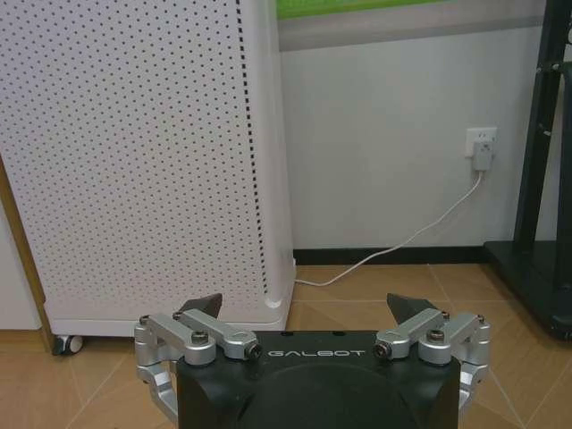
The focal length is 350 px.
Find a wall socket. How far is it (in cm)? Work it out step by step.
Location: (475, 134)
Endpoints: (466, 142), (495, 142)
Size in pixels = 495 - 466 = 29 px
Actual size: about 7.9 cm
Depth = focal length * actual size / size in pixels = 350 * 7.9 / 29 = 95.3 cm
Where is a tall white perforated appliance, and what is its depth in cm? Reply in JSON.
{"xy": [141, 145], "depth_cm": 65.2}
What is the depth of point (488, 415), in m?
0.606
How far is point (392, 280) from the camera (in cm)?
108.0
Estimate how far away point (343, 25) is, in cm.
98.1
